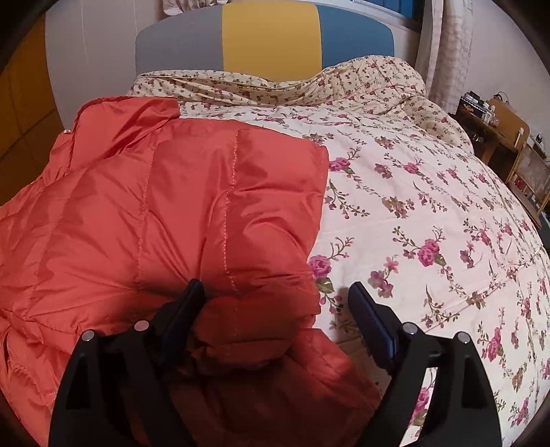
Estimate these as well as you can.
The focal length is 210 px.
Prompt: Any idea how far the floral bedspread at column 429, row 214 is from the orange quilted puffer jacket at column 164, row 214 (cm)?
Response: 22.0 centimetres

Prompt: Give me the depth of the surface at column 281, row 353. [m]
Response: 0.080 metres

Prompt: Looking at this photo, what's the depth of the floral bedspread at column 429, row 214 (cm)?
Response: 16.3 centimetres

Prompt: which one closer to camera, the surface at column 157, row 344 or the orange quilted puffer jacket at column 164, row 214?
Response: the surface at column 157, row 344

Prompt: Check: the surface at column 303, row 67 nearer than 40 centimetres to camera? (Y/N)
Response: N

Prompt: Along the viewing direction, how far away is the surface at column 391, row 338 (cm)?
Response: 6.4 centimetres

